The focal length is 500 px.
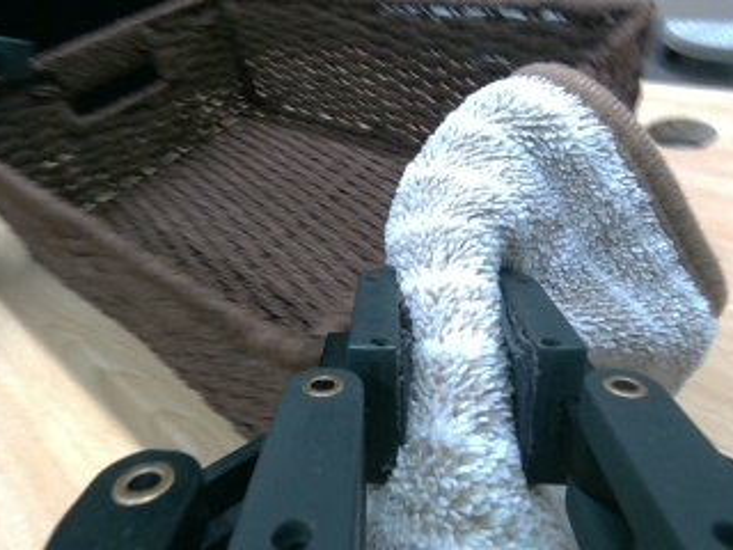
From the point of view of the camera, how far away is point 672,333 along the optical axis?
10.9cm

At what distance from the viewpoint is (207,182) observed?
1.384ft

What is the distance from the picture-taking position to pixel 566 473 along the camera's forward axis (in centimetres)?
7.4

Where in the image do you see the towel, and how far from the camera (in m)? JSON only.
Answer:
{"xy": [557, 218], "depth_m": 0.105}

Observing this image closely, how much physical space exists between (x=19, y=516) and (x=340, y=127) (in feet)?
1.08

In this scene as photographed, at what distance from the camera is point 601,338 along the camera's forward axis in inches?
4.37

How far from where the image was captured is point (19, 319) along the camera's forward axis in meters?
0.35

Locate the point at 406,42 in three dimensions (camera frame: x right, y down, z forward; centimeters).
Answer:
(2.7, -15.5, 33.1)

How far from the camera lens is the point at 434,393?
3.28 inches

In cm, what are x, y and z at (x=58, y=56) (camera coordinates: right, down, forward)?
(-22.2, -15.9, 37.4)

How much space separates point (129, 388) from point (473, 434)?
0.837ft

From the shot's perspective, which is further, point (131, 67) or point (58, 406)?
point (131, 67)

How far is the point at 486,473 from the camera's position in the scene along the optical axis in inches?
2.98

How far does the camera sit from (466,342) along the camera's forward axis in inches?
3.37

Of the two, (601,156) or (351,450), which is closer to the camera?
(351,450)

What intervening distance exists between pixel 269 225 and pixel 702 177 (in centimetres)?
30.0

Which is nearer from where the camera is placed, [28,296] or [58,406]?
[58,406]

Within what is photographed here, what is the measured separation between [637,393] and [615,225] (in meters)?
0.05
